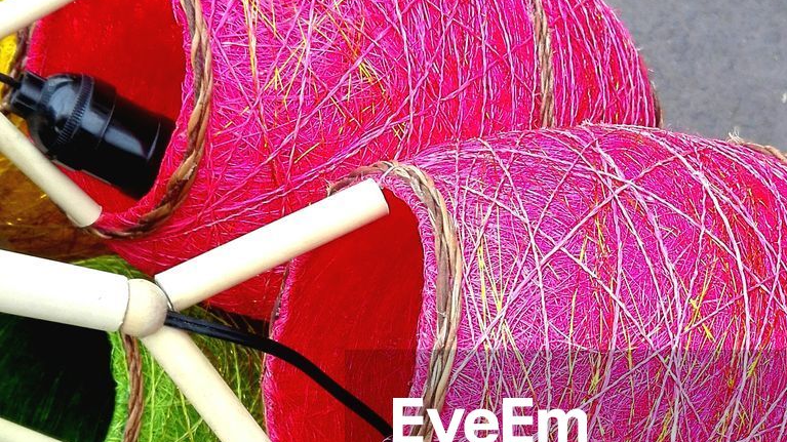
Input: Give me the range from the camera to the black electrical cord at (285, 357). (Unit: cm) Format: JSON
Output: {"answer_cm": 63.1}
Input: Any idea how far the white wooden rod at (272, 243) is from the black electrical cord at (285, 357)? (Unit: cm) Format: JSON
Output: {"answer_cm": 5.0}
Input: Depth of the white wooden rod at (272, 243) from the viewer? (Unit: cm) Format: JSON
Output: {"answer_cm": 61.0}
Input: For this image, determine the depth of point (319, 35). (Unit: cm) Format: JSON
Output: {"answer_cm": 75.0}
Input: Estimate depth: point (406, 48). (Unit: cm) Format: JSON
Output: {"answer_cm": 76.3}
